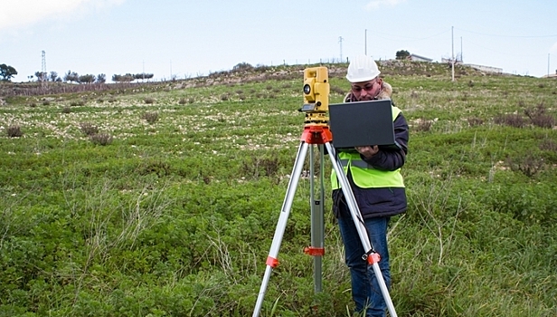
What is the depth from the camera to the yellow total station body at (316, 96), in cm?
294.9
